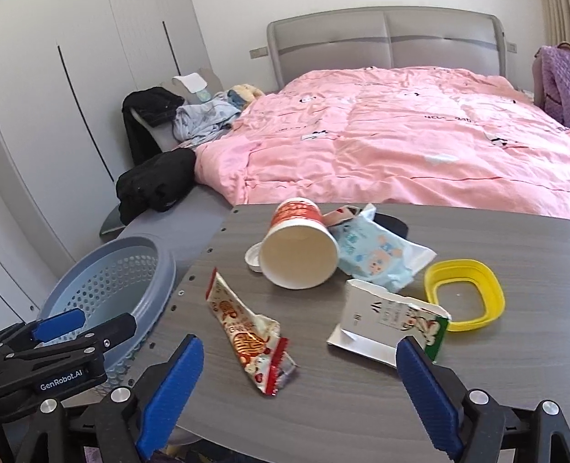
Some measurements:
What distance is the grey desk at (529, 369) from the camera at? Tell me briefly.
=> Looking through the camera, the grey desk at (529, 369) is about 13.7cm away.
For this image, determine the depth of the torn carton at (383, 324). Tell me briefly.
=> In camera coordinates, the torn carton at (383, 324) has a depth of 18.5cm.
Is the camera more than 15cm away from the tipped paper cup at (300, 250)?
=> yes
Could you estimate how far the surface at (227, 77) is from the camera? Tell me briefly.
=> Measured from the camera, the surface at (227, 77) is 238.9cm away.
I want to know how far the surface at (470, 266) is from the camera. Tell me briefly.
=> From the lens, the surface at (470, 266) is about 22.0cm away.
